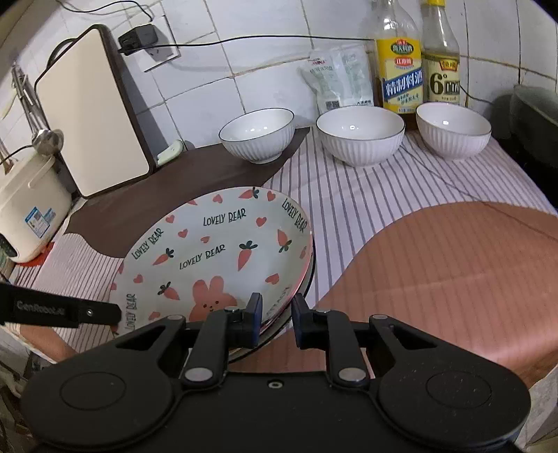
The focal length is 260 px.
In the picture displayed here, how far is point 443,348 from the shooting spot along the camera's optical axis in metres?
0.061

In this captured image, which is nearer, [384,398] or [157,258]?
[384,398]

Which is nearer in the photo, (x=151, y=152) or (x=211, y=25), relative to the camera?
(x=211, y=25)

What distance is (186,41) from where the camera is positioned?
345 mm

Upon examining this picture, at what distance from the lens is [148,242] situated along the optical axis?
236 mm

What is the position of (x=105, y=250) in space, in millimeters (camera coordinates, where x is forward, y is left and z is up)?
(361, 280, -16)

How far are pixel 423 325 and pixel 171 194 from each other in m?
0.404

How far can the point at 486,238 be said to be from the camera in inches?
8.25

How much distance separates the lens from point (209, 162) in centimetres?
45.0

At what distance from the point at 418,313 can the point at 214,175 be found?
35.8 centimetres

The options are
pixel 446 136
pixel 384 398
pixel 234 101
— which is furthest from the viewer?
pixel 234 101

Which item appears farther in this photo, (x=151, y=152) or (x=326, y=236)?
(x=151, y=152)

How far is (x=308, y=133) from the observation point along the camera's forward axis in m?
0.436

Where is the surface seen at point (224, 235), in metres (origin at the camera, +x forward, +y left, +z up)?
(0.249, 0.049, 0.006)

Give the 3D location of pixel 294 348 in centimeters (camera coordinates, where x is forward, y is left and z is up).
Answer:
(19.4, -1.6, -8.7)

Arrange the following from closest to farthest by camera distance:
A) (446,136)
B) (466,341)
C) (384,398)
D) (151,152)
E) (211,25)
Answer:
(384,398), (466,341), (446,136), (211,25), (151,152)

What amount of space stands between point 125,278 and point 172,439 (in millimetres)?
210

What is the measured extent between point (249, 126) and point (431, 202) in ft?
1.033

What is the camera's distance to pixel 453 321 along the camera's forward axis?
0.554ft

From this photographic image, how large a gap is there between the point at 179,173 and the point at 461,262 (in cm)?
46.4

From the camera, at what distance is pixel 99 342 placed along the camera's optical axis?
0.242m

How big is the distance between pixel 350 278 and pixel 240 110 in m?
0.393

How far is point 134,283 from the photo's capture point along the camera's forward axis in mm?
212
